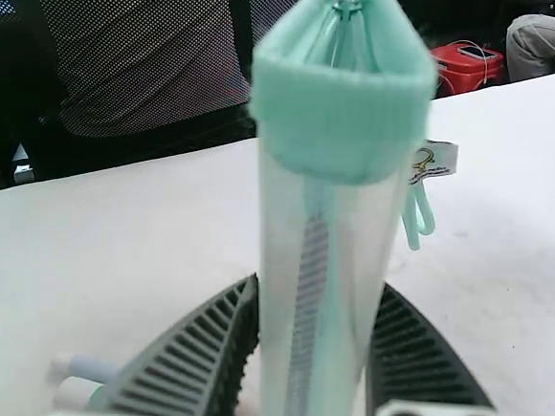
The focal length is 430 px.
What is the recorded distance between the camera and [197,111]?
633 mm

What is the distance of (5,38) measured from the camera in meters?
0.51

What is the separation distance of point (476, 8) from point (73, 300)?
2.20 metres

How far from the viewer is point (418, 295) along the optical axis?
298 millimetres

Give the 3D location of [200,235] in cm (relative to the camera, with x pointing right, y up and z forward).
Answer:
(-6.5, -2.3, 36.5)

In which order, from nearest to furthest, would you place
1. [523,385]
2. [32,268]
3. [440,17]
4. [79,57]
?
[523,385]
[32,268]
[79,57]
[440,17]

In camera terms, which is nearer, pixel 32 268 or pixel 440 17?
pixel 32 268

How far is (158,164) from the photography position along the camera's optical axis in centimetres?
46.8

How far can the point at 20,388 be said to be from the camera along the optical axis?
0.26 metres

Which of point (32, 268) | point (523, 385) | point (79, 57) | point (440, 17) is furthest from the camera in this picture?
point (440, 17)

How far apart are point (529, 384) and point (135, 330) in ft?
0.79

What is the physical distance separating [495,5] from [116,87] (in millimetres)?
2001

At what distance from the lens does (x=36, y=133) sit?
62.3 centimetres

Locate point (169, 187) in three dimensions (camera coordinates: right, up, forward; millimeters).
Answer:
(-106, 20, 429)

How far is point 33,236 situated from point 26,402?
0.556 feet

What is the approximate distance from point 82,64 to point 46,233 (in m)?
0.27

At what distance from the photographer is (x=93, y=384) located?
10.15 inches

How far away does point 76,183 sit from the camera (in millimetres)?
451

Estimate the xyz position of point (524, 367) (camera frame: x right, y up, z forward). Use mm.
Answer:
(143, -92, 250)

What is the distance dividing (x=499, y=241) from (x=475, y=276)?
4.8 centimetres

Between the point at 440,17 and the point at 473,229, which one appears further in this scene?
the point at 440,17

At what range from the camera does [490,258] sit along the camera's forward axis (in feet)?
1.06
